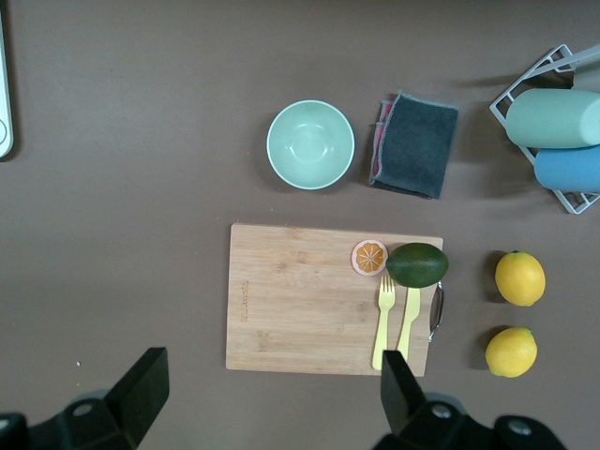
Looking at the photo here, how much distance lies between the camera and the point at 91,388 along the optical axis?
1.941ft

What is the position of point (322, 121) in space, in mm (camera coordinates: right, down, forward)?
(29, -150, 517)

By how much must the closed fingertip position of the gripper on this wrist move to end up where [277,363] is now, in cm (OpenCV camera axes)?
(-2.9, 16.3, 42.6)

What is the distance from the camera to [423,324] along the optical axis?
0.587m

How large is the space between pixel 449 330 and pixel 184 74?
58.0cm

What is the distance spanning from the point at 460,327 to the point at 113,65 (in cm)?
67.7

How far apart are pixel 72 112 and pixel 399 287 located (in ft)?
1.836

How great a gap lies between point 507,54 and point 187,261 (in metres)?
0.581

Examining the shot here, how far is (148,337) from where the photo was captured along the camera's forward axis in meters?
0.583

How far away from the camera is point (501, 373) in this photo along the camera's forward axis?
1.868 ft

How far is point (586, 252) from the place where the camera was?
592 millimetres

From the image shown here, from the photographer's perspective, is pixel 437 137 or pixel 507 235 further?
pixel 507 235

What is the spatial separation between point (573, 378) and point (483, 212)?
0.343 metres

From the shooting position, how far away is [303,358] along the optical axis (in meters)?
0.591

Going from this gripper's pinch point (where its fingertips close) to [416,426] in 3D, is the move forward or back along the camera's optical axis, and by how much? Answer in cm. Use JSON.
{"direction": "back", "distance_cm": 6.4}

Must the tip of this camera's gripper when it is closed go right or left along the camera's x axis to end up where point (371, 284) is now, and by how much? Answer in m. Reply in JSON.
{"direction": "right", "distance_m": 0.120}

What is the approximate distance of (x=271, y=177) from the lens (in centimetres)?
55.5

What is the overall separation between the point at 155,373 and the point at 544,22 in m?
0.682

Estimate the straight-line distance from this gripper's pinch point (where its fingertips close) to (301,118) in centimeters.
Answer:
41.1

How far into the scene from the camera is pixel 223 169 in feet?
1.804

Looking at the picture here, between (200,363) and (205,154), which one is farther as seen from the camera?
(200,363)

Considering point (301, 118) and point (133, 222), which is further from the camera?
point (133, 222)

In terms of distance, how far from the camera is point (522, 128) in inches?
19.00

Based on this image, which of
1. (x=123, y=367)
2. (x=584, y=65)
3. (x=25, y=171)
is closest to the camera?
(x=584, y=65)

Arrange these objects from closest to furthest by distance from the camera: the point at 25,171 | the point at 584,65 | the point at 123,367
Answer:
the point at 584,65
the point at 25,171
the point at 123,367

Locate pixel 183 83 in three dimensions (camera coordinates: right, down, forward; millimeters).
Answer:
(-175, -209, 530)

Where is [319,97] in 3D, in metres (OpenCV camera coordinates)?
(0.025, -0.192, 0.540)
